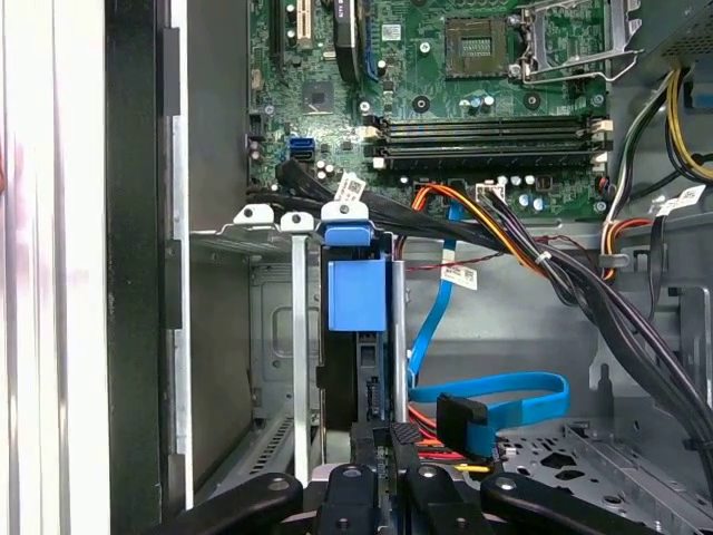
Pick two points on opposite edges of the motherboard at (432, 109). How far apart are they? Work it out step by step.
Real size ≈ 24.6 cm
Opposite edges: (250, 109), (606, 109)
Size in the image = 606 - 250 = 356 px
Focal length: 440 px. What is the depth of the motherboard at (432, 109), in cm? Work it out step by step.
Depth = focal length × real size / size in the image = 440 × 24.6 / 356 = 30.4 cm
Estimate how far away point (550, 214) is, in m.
0.302
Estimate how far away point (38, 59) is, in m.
0.342
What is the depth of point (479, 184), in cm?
28.1
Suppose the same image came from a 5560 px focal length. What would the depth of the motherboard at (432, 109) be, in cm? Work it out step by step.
Depth = focal length × real size / size in the image = 5560 × 24.6 / 356 = 384.2 cm
